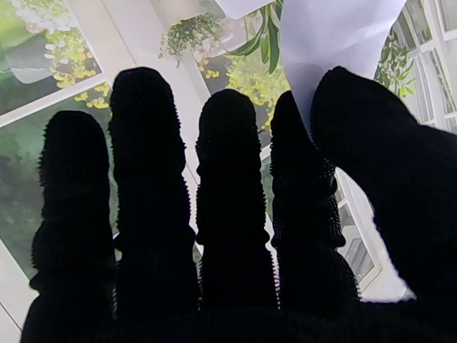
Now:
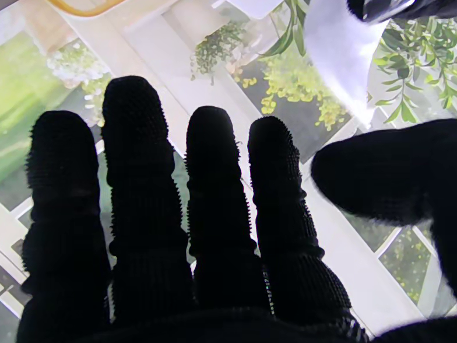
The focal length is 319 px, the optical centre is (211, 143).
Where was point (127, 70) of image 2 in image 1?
[97, 31]
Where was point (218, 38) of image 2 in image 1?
[193, 26]
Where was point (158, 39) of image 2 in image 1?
[135, 10]
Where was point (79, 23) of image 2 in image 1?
out of view
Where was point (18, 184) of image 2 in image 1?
out of view
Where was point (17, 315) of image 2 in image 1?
out of view
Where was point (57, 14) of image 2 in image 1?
out of view
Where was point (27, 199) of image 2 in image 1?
out of view
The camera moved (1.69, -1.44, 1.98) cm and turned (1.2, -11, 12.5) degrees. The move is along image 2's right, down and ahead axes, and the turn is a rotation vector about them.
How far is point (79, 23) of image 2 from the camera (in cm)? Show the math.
Match in image 1: out of view, so can't triangulate
Estimated depth ~ 42.4 cm
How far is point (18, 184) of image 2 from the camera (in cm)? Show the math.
Match in image 1: out of view, so can't triangulate
Estimated depth ~ 39.6 cm
